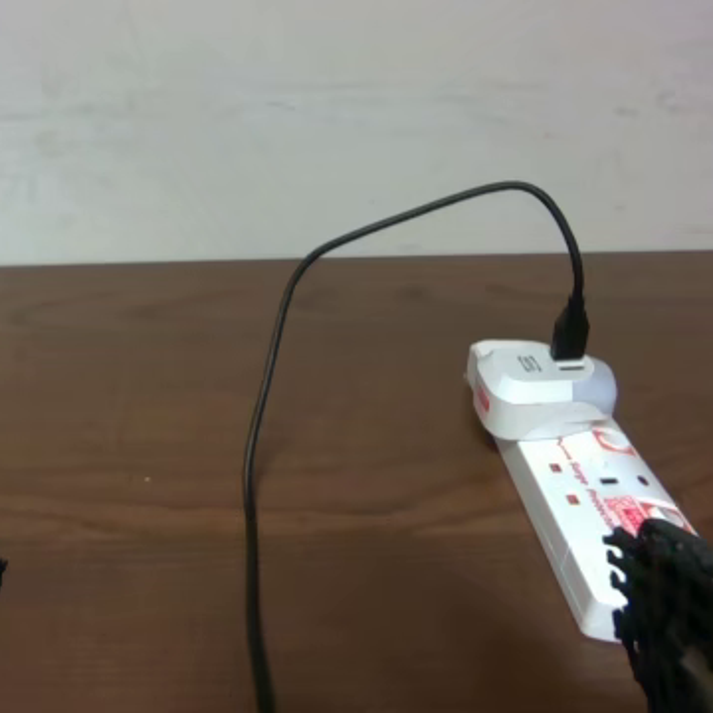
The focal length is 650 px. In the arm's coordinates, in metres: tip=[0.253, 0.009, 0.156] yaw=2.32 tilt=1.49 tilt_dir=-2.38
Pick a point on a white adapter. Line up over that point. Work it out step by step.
White adapter: pixel (587, 486)
Going straight down, the gripper lands: below the picture
Offset right in the picture ≈ 0.131 m
Offset up in the picture ≈ 0.167 m
Picture right, in the arm's axes = (cos(yaw), sin(yaw)) = (cos(2.32), sin(2.32)) = (-0.681, 0.732)
Picture up, in the arm's axes = (-sin(yaw), cos(yaw)) = (-0.732, -0.681)
Move = offset right × picture right + offset up × picture up = 0.131 × (-0.681, 0.732) + 0.167 × (-0.732, -0.681) = (-0.211, -0.018) m
Goal = tip + move = (0.253, 0.009) + (-0.211, -0.018) = (0.042, -0.009) m
Distance to move = √((-0.211)² + (-0.018)²) = 0.212 m
Lined up before moving (within 0.02 m)? 0.212 ≥ 0.02, so no
